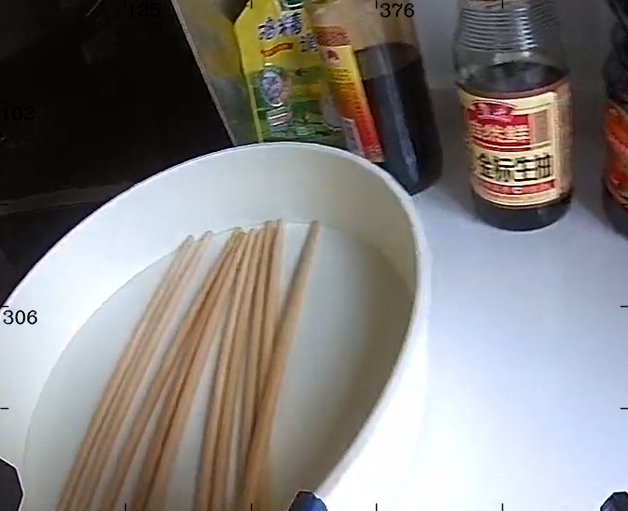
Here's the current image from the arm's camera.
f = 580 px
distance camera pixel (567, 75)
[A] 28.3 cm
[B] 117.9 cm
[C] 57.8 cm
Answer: A
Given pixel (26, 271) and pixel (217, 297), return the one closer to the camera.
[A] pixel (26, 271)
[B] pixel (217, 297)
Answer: B
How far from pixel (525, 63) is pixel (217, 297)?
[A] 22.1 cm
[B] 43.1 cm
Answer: A
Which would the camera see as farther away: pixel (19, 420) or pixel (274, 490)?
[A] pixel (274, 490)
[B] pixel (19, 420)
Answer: B
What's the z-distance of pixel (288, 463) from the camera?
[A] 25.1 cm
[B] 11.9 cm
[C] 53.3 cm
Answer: A
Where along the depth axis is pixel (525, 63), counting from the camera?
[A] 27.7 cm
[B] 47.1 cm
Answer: A
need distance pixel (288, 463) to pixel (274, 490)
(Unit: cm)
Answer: 1.4 cm
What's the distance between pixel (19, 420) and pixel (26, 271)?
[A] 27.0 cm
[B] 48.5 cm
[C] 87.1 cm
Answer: A
